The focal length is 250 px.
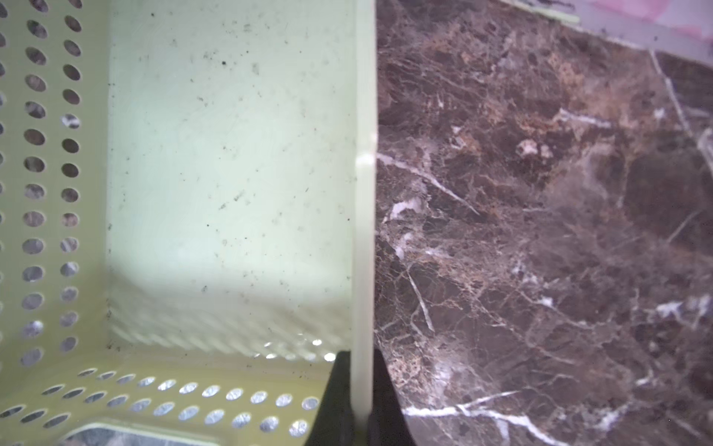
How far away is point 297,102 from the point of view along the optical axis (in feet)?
0.531

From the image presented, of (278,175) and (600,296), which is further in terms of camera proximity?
(600,296)

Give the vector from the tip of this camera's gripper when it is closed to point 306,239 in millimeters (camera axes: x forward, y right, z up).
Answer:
(67, -31, 41)

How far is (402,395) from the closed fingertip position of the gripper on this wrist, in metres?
0.119

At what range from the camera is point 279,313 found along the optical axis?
164mm

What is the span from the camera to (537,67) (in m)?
0.195

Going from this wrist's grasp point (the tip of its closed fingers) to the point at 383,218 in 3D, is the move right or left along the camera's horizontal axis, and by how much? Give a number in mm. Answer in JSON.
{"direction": "right", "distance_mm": 22}

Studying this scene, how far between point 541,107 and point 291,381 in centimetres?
25.9

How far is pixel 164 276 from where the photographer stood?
0.545ft

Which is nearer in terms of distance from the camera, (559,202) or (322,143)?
(322,143)

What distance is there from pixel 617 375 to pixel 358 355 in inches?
9.86

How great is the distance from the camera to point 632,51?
0.651 ft

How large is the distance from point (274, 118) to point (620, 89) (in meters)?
0.267

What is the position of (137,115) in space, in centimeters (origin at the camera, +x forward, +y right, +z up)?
(16.6, -14.4, 6.7)

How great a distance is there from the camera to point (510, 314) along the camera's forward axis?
0.189 meters

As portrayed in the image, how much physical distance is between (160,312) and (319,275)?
0.358 feet

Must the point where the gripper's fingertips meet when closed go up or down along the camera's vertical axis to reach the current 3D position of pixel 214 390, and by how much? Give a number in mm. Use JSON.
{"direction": "down", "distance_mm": 42}

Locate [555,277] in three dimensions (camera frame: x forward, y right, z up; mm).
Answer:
(191, 155, -39)

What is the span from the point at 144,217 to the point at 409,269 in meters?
0.186

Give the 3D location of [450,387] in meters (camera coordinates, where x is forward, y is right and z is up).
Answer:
(0.186, 0.072, -0.114)

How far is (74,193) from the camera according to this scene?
152 millimetres

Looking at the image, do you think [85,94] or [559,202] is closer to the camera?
[85,94]

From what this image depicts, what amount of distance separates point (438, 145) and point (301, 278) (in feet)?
0.445

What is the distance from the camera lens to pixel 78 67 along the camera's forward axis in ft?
0.504

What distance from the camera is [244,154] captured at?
0.164 metres
